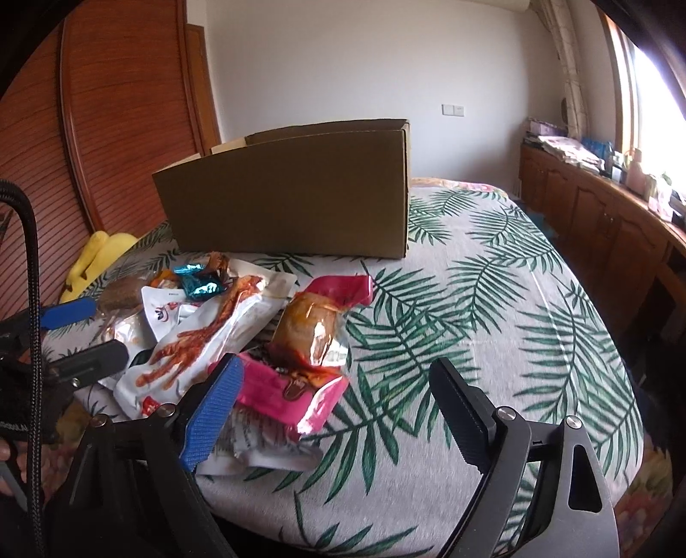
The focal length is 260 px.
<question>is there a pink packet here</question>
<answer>yes</answer>
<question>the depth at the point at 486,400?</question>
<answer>approx. 2.9 inches</answer>
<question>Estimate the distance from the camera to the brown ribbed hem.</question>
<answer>can't see any brown ribbed hem</answer>
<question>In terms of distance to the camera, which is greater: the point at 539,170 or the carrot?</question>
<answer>no carrot visible</answer>
